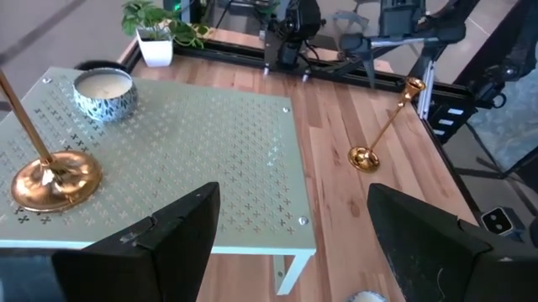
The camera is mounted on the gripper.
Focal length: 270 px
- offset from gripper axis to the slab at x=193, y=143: left: 9.9 cm; down: 4.0 cm
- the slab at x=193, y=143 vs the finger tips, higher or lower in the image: higher
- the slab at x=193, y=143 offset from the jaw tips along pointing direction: 20.0 cm
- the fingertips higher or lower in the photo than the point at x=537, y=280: higher
